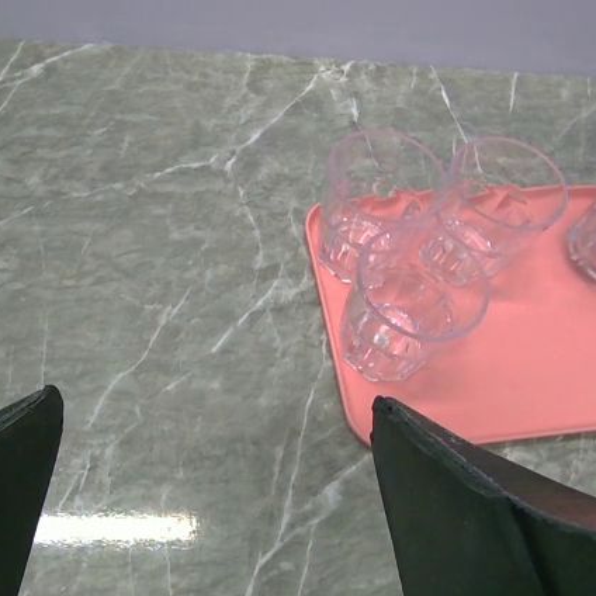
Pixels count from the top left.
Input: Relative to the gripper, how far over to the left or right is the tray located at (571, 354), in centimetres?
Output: right 26.4
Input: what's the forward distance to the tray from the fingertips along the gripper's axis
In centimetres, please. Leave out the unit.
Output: 18.5
